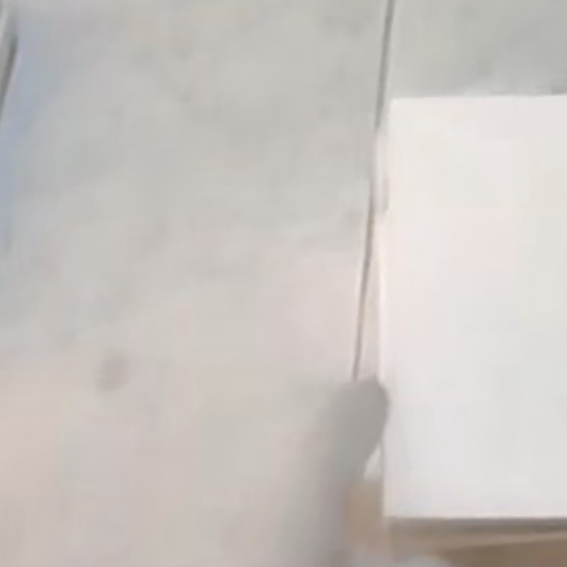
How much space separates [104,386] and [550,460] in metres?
0.180

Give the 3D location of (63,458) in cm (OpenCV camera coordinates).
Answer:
(-8.0, 6.3, 47.3)

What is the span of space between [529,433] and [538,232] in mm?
69

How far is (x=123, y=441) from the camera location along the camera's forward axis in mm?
474

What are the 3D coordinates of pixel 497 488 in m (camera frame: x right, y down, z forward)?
(0.066, 0.062, 0.384)

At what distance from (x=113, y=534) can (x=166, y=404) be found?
50 millimetres

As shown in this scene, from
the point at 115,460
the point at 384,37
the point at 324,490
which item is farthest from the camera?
the point at 384,37

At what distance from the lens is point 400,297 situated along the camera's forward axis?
1.369 ft

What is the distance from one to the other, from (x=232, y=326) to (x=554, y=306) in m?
0.135

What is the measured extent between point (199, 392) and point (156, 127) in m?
0.119

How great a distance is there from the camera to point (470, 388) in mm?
398

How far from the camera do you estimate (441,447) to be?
15.42 inches

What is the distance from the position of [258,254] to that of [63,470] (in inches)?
4.24

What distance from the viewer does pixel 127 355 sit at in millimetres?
486

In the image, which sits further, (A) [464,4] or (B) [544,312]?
(A) [464,4]

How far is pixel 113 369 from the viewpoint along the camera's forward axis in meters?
0.485

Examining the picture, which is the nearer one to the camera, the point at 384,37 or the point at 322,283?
the point at 322,283

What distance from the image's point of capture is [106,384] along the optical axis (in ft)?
1.583

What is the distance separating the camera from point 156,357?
48.4 cm

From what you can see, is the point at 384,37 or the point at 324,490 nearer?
the point at 324,490

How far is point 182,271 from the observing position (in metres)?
0.496

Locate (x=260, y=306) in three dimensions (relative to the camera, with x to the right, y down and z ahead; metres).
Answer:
(-0.009, 0.009, 0.485)

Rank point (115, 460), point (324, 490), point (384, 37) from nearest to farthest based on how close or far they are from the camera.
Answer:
point (324, 490)
point (115, 460)
point (384, 37)
